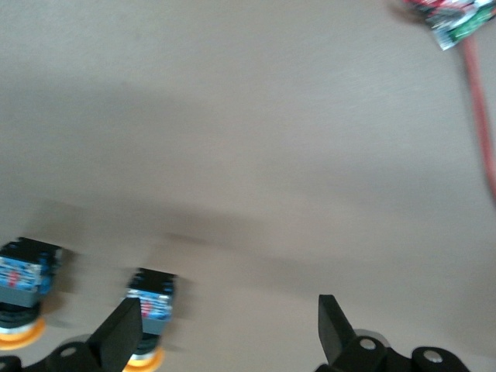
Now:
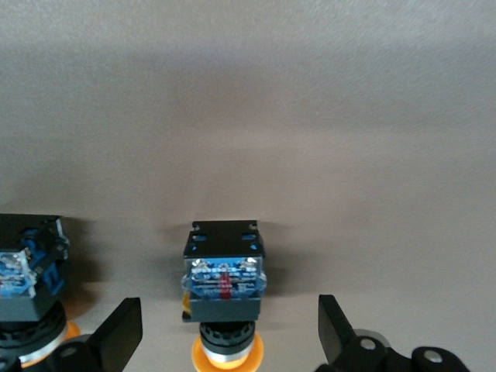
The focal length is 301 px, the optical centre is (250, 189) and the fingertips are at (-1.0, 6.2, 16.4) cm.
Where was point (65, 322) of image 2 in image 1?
[38, 315]
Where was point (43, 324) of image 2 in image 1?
[30, 311]
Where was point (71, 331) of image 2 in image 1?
[40, 322]
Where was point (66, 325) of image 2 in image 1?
[38, 317]
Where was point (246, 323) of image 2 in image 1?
[155, 336]
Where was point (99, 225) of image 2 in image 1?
[82, 257]
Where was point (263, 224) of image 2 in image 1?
[179, 277]
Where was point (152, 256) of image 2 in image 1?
[107, 283]
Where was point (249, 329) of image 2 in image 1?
[157, 341]
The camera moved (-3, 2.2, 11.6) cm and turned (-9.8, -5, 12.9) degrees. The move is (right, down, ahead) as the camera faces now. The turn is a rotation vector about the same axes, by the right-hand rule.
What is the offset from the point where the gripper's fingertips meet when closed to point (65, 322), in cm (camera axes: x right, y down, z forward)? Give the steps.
Match in image 1: (38, 315)
Lens distortion: small
Corrected for the turn = (38, 315) rotated by (9.8, 5, -12.9) degrees = (110, 290)
Parallax in x = 110 − 65 = 45 px
Pixels from centre = 110 − 250 = -140 px
Depth = (focal length × move right − pixels from centre × move ahead) / parallax = (301 × (-3) − (-140) × 11.6) / 45 = (-903 − (-1624)) / 45 = 721 / 45 = 16.0 cm
Right of the camera = (x − centre x) × depth / focal length = (65 − 250) × 16.0 / 301 = -9.8 cm
Down from the camera = (y − centre y) × depth / focal length = (322 − 189) × 16.0 / 301 = 7.1 cm
From the fingertips = (right, down, depth) − fingertips = (-9.8, 7.1, 16.0) − (-1.0, 6.2, 16.4) = (-8.8, 0.9, -0.4) cm
Between the fingers? no
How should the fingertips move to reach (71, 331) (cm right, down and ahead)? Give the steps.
Match in image 1: (40, 322)
Lens distortion: small
Corrected for the turn = (40, 322) rotated by (9.8, 5, -12.9) degrees = (114, 295)
Parallax in x = 114 − 71 = 43 px
Pixels from centre = 114 − 250 = -136 px
Depth = (focal length × move right − pixels from centre × move ahead) / parallax = (301 × (-3) − (-136) × 11.6) / 43 = (-903 − (-1577.6)) / 43 = 674.6 / 43 = 15.7 cm
Right of the camera = (x − centre x) × depth / focal length = (71 − 250) × 15.7 / 301 = -9.3 cm
Down from the camera = (y − centre y) × depth / focal length = (331 − 189) × 15.7 / 301 = 7.4 cm
From the fingertips = (right, down, depth) − fingertips = (-9.3, 7.4, 15.7) − (-1.0, 6.2, 16.4) = (-8.3, 1.2, -0.7) cm
Between the fingers? no
